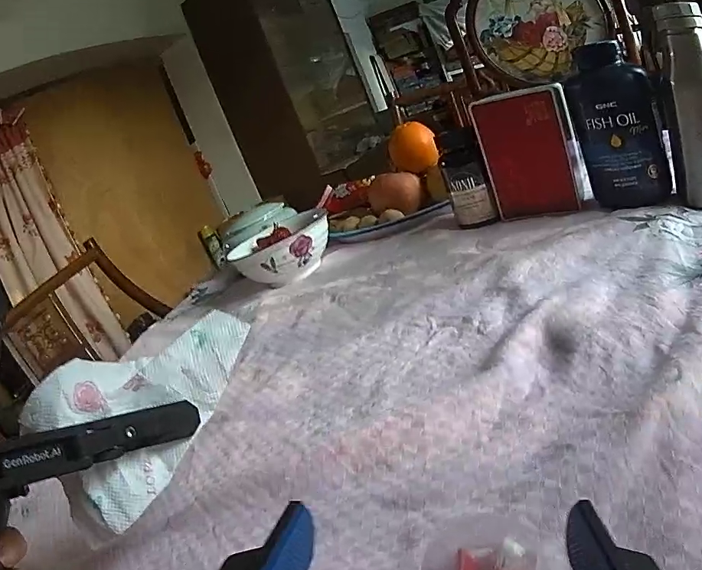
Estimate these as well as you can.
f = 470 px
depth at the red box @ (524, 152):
47.3 cm.
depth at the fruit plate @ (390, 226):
61.9 cm.
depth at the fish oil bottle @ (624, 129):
38.8 cm.
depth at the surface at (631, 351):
23.3 cm.
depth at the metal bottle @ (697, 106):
33.8 cm.
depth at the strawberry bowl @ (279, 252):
58.6 cm.
